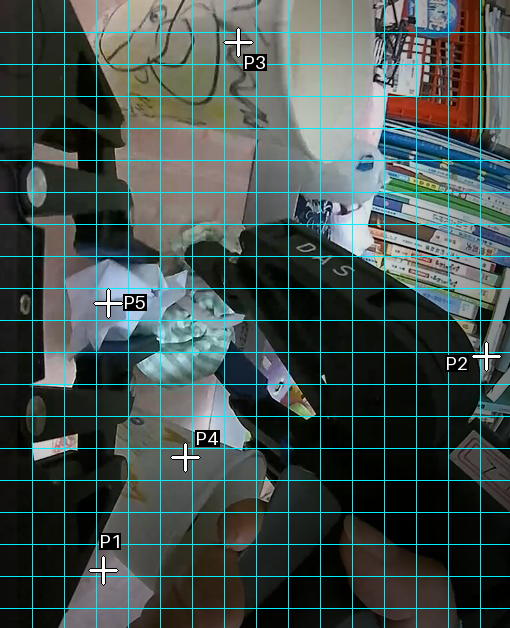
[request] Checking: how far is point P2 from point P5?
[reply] About 54.7 centimeters.
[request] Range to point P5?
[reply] About 12.2 centimeters.
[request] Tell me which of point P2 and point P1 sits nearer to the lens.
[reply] Point P1.
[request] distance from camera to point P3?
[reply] About 7.9 centimeters.
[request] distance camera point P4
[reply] About 13.5 centimeters.
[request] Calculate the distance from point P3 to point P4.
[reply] About 13.3 centimeters.
